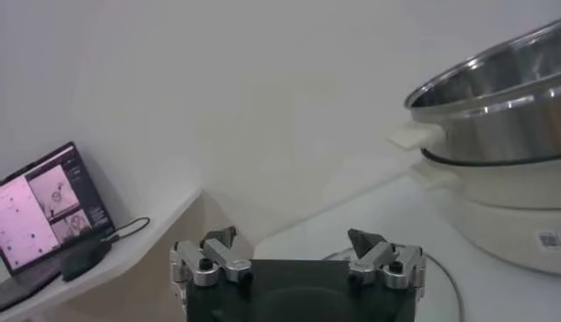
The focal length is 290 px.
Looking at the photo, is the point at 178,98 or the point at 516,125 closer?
the point at 516,125

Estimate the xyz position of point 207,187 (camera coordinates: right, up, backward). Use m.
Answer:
(-0.197, -0.067, -0.766)

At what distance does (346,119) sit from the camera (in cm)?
68.4

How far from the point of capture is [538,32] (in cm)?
42.7

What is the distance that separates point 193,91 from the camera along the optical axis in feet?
2.316

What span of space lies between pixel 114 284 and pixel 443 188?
3.029ft

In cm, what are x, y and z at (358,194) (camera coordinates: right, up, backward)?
(19.2, -8.1, -72.5)

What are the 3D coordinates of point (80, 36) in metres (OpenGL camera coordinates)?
(-0.496, 0.310, -0.702)

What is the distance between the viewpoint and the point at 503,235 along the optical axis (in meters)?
0.336

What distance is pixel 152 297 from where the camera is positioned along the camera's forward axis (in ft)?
2.798

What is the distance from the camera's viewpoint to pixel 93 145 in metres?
0.771

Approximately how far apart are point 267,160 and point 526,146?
536 mm

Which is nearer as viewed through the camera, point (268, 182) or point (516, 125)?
point (516, 125)

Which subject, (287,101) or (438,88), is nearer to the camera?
(438,88)

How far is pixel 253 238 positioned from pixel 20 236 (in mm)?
658

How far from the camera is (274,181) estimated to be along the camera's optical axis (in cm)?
74.2

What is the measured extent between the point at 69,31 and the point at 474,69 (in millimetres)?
886

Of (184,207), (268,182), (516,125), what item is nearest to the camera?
(516,125)

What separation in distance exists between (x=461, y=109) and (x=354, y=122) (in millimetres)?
397

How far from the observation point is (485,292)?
345 mm

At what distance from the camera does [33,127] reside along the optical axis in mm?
776

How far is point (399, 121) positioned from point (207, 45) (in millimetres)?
484

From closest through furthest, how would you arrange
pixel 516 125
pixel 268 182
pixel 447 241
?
pixel 516 125
pixel 447 241
pixel 268 182
